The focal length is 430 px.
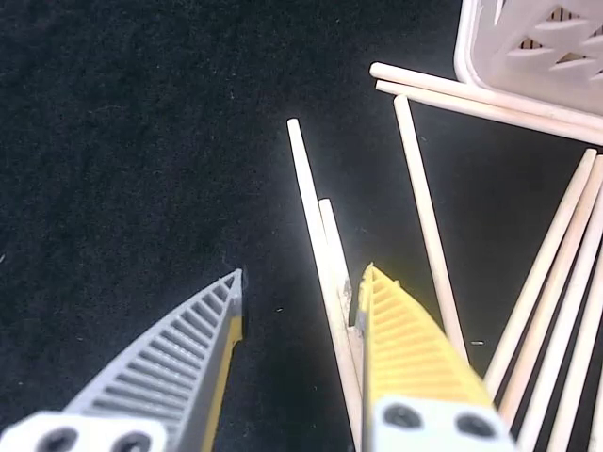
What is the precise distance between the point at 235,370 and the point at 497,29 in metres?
0.157

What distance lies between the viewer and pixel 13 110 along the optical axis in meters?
0.176

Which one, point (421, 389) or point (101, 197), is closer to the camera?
point (421, 389)

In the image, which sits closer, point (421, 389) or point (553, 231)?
point (421, 389)

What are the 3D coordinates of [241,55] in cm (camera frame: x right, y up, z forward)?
(-2.1, 7.2, 18.7)

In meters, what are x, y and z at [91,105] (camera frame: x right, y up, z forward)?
(-0.082, 0.048, 0.178)

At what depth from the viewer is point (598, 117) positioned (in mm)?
178

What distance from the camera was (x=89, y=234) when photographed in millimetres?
165

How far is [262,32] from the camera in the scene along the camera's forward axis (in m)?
0.191

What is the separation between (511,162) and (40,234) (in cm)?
19.1

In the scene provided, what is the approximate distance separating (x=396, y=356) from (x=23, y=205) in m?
0.150

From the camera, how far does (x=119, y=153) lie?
0.174m

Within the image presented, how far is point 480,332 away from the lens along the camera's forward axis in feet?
0.533

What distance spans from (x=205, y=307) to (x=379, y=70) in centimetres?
13.0

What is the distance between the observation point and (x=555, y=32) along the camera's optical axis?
143 millimetres

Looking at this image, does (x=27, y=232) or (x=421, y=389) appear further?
(x=27, y=232)

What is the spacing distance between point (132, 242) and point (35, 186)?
0.045m

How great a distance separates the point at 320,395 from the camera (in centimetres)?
15.4

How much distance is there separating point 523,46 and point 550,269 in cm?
8.6

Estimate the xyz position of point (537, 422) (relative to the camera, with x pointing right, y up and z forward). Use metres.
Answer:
(0.088, -0.072, 0.153)

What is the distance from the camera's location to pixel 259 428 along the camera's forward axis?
0.151 meters
